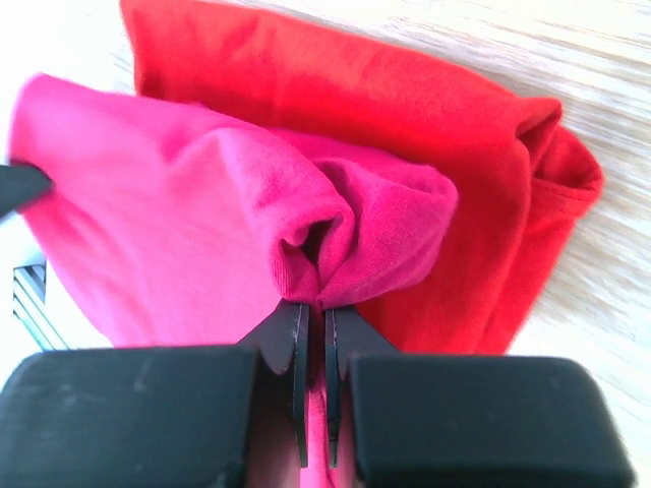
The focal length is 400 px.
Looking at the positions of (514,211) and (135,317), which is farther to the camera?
(135,317)

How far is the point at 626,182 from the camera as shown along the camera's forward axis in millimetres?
137

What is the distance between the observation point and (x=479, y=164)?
14.1 centimetres

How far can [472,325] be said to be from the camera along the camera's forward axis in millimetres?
148

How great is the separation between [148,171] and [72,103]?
0.06 meters

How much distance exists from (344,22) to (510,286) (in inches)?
5.55

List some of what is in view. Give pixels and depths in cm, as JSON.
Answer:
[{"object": "scarlet shirt", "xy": [468, 203], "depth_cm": 14.6}]

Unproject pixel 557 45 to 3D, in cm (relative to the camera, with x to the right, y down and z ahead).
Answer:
(8.3, -7.1, 14.2)

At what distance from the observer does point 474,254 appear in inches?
5.74

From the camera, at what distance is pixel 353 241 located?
116 mm

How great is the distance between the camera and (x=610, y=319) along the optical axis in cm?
14.7

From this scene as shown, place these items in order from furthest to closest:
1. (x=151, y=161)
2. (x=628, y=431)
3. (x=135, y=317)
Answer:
(x=135, y=317)
(x=151, y=161)
(x=628, y=431)

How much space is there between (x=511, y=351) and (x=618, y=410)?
0.15 m

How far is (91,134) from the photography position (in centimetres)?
18.3

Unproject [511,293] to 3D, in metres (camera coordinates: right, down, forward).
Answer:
(0.070, 0.019, 0.150)

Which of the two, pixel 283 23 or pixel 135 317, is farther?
pixel 135 317

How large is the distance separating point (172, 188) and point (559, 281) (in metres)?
0.16

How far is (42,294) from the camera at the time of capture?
0.49m
